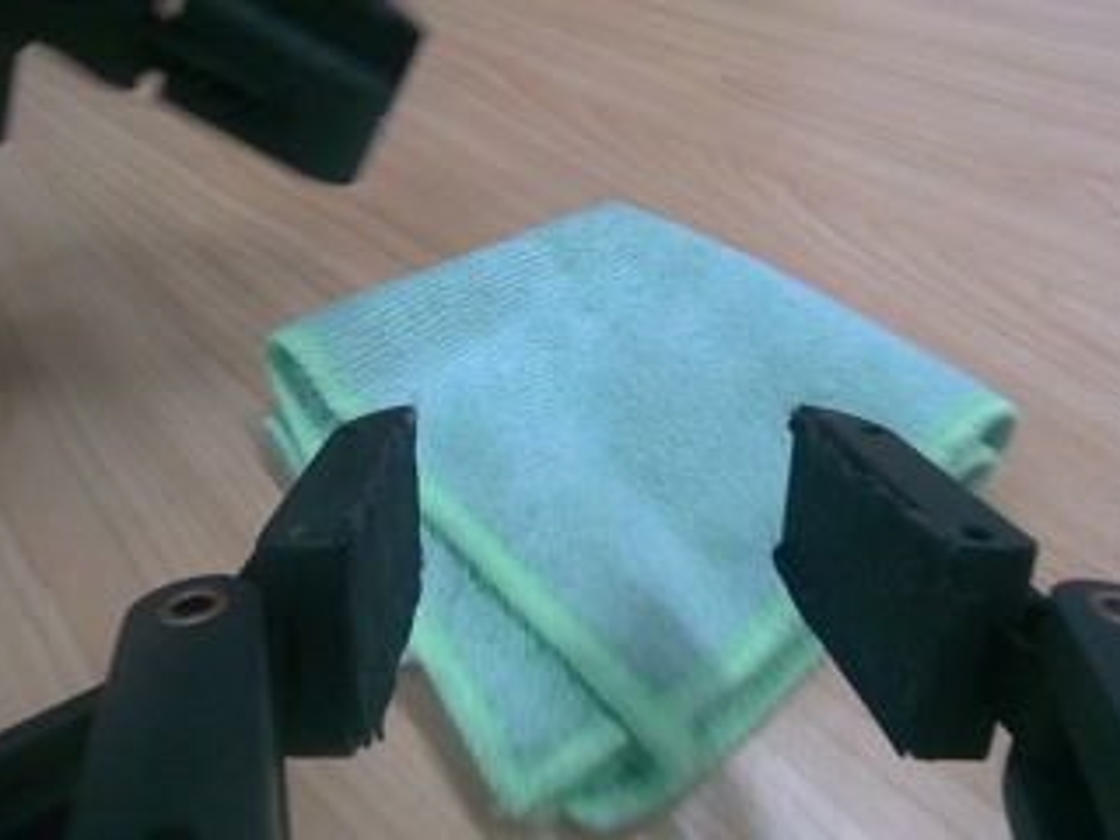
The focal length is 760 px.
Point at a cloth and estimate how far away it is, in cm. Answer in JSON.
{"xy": [621, 456], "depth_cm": 16.0}
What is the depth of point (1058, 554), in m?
0.16
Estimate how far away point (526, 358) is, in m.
0.18
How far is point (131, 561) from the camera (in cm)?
17.6
